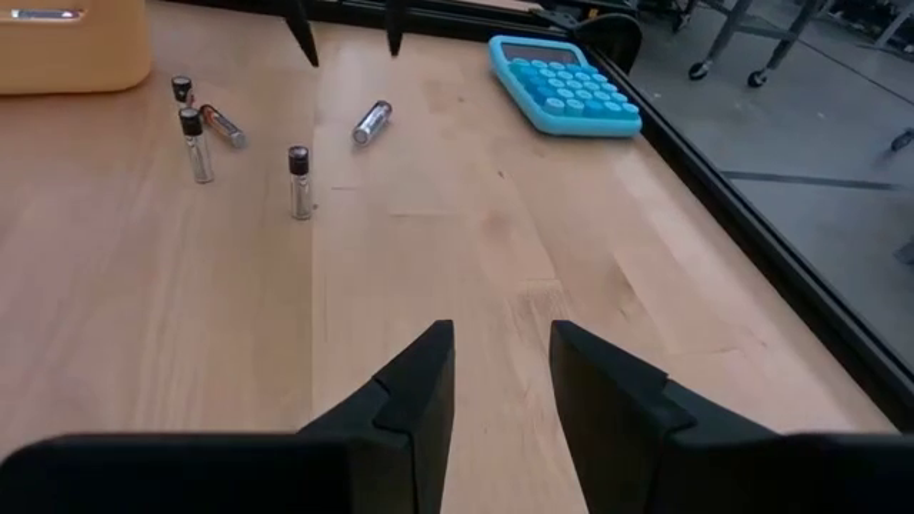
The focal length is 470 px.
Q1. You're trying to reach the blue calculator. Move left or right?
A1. right

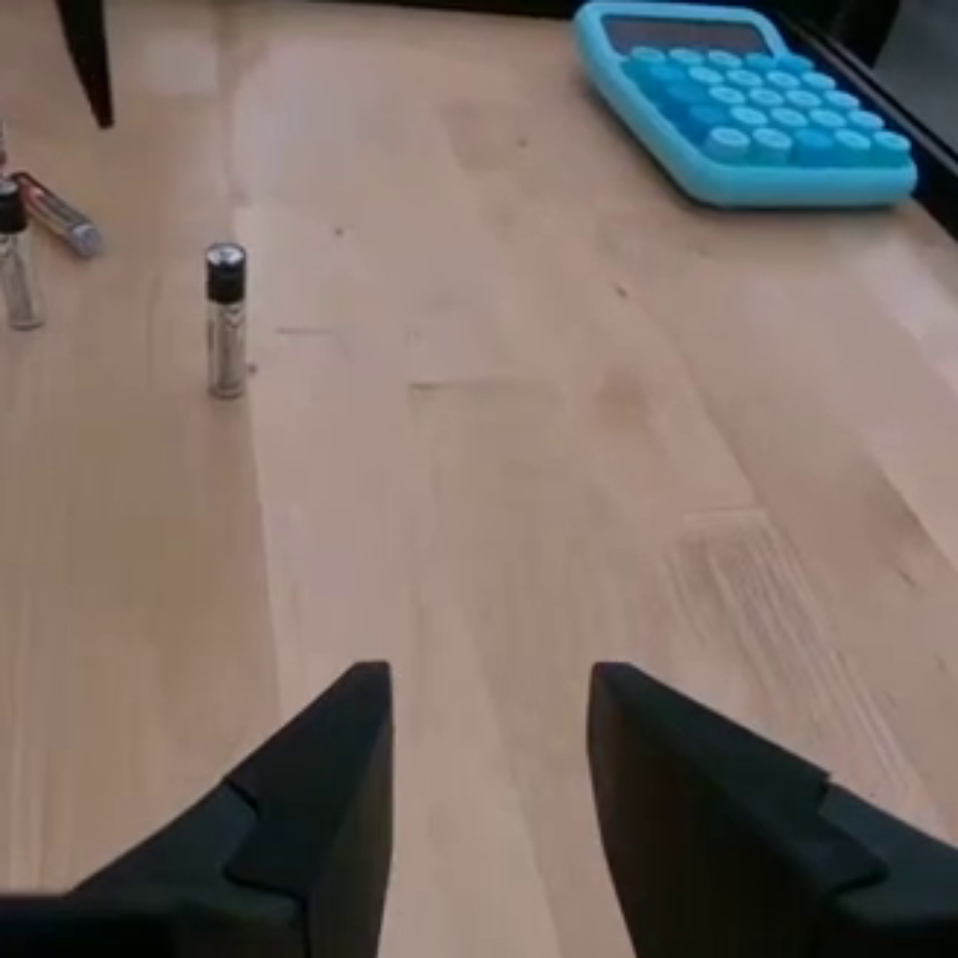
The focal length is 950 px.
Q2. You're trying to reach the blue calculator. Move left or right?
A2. right

